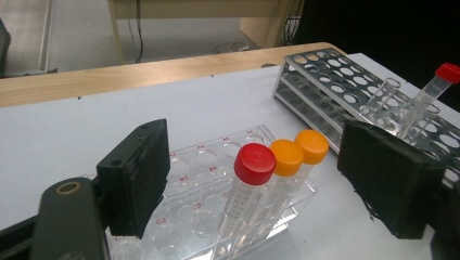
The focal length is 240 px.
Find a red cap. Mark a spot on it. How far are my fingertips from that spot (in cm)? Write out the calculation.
Where the fingertips would meet: pixel (250, 134), depth ~ 11.2 cm
Red cap: pixel (256, 159), depth ~ 12.1 cm
Ahead = object depth - fingertip depth = 12.1 - 11.2 = 0.9 cm
Right of the fingertips ~ 0.4 cm
Down from the fingertips ~ 1.3 cm
Distance = sqrt(ahead**2 + right**2 + down**2) = sqrt(0.9**2 + 0.4**2 + 1.3**2) = 1.6 cm
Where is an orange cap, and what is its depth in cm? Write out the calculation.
Position in the image: (286, 150)
Edges: (285, 140), (290, 176)
Size in the image = sqrt((290 - 285)**2 + (176 - 140)**2) = 36 px
Actual size ~ 2.1 cm
Depth = focal length * actual size / size in the image = 240 * 2.1 / 36 = 14.0 cm
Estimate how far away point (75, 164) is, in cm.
24.6
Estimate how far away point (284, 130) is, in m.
0.331
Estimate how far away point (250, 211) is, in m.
0.156
